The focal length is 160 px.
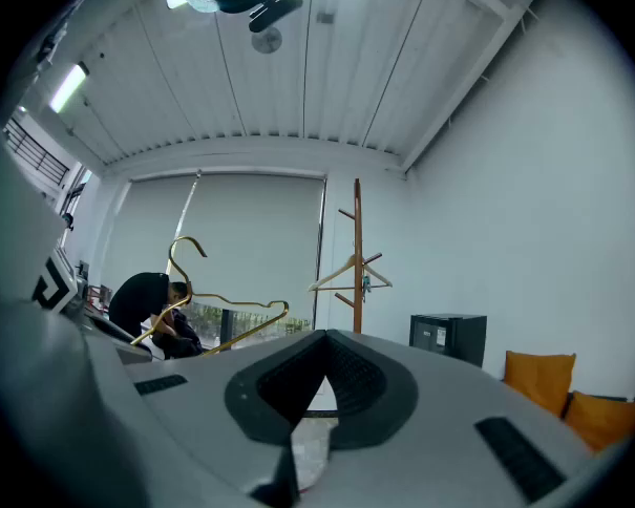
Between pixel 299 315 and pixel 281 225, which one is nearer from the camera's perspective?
pixel 299 315

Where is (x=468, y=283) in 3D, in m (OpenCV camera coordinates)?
(1.153, 0.233, 0.912)

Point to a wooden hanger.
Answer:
(347, 275)

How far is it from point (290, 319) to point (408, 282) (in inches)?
49.47

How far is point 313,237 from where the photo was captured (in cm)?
170.2

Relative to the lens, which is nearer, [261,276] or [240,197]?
[261,276]

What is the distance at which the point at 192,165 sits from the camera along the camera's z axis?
5.684ft

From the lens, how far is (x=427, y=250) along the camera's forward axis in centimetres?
140.0

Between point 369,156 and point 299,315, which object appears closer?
point 299,315

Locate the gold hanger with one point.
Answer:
(212,304)

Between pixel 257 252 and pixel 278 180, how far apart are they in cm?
94.7

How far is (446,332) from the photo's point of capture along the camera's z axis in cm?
69.2

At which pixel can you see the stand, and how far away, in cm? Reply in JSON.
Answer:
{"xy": [357, 252], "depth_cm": 65.7}

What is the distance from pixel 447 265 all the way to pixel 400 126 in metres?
1.56

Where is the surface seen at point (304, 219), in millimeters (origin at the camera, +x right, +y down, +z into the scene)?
(-142, -381, 1745)

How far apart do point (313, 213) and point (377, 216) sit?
27.90 inches

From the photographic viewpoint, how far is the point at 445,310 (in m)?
1.08

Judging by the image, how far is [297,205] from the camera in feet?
5.85

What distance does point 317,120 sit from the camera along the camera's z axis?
1.46 meters

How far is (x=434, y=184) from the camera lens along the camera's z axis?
136.6 cm
